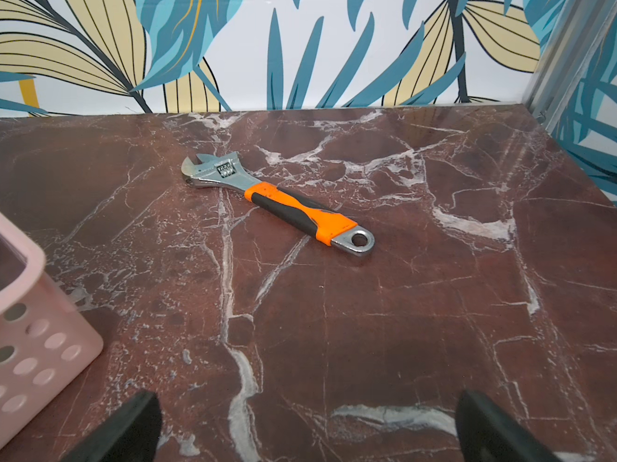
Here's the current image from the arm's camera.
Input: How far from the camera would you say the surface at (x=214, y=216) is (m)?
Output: 0.277 metres
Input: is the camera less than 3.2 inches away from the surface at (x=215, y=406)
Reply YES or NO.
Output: NO
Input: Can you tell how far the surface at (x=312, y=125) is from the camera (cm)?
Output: 37.0 centimetres
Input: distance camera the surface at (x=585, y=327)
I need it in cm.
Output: 20.5 centimetres
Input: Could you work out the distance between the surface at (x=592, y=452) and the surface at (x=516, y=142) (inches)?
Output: 10.8 inches
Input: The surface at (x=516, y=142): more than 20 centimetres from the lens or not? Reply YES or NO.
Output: YES
